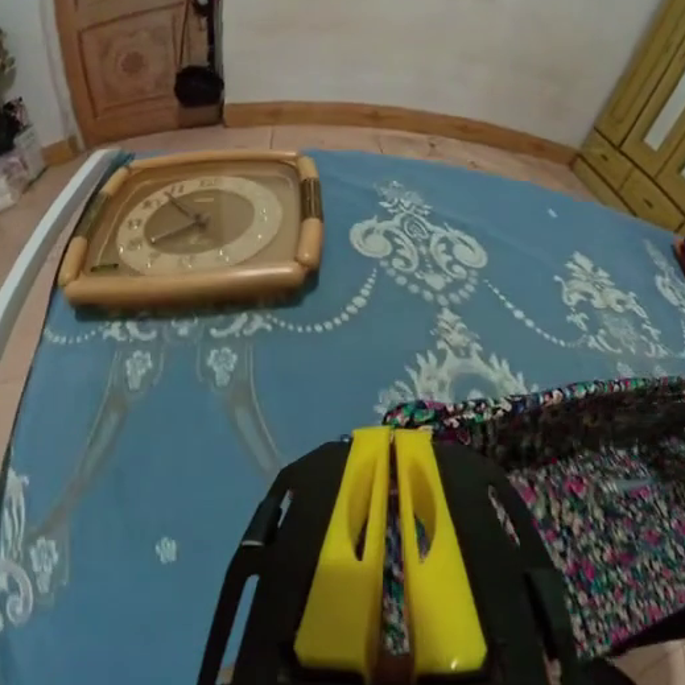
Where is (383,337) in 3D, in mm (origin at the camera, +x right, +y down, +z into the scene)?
(64, -9, 592)

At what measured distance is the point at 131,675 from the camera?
273 millimetres

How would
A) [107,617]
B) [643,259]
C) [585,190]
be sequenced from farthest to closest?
[585,190], [643,259], [107,617]

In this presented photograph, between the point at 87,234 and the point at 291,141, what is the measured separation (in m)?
2.12

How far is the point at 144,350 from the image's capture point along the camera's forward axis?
0.54 m

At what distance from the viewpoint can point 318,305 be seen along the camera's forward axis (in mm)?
618

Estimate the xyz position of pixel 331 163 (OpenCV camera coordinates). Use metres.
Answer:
(-0.035, -0.455, 0.905)

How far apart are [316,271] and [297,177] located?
242 mm

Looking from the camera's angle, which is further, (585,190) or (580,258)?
(585,190)

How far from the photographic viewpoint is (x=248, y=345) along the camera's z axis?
559mm

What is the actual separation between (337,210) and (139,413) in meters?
0.55

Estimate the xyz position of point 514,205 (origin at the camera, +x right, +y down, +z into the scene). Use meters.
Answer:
(0.437, -0.388, 0.909)

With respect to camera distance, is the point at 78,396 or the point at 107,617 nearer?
the point at 107,617

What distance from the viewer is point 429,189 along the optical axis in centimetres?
88.3

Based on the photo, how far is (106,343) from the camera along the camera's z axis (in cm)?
53.9

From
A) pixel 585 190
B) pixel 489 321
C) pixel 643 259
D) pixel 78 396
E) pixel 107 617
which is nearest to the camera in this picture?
pixel 107 617

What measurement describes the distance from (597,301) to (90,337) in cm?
101.3

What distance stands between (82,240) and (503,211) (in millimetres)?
913

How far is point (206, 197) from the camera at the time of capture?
2.376ft

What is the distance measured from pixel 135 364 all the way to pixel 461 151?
9.182 feet

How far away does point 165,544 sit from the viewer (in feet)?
1.23

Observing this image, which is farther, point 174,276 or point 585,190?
point 585,190

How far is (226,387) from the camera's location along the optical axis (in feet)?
1.68
